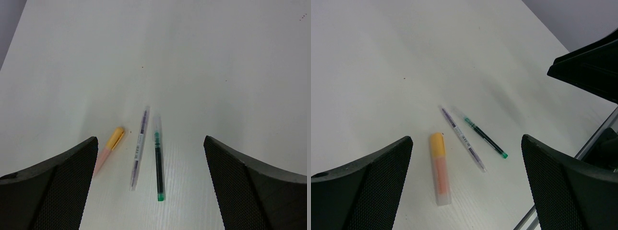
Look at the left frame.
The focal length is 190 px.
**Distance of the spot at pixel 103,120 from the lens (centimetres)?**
39.2 centimetres.

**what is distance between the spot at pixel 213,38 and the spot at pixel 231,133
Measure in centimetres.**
17.9 centimetres or so.

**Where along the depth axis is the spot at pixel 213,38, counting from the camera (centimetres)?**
34.4 centimetres or so.

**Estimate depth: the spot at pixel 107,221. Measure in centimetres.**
About 32.9 centimetres from the camera.

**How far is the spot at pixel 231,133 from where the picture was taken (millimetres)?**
The camera is 289 millimetres from the spot at pixel 231,133.

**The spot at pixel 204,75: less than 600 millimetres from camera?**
Yes.

